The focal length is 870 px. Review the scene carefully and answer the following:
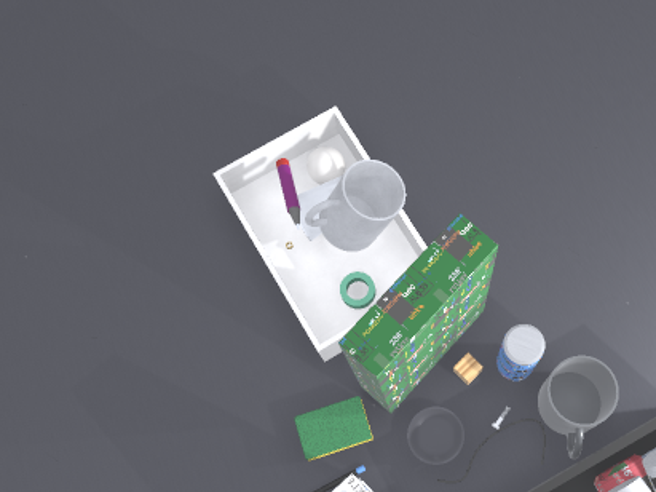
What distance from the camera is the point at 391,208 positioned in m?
1.185

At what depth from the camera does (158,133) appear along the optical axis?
54.44 inches

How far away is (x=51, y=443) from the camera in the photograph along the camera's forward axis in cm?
125.5

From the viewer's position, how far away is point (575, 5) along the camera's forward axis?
137.2cm

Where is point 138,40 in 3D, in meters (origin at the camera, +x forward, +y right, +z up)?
(1.437, -0.294, 0.322)

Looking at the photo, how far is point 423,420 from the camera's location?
119.5 centimetres

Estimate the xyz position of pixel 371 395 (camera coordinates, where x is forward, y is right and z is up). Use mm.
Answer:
(1213, 61, -207)

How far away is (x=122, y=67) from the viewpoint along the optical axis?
1425 millimetres

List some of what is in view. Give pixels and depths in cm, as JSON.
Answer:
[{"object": "sponge", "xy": [332, 428], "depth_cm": 118.6}]

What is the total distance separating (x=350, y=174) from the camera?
1.171m

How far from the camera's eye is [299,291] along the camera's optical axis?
1276 millimetres
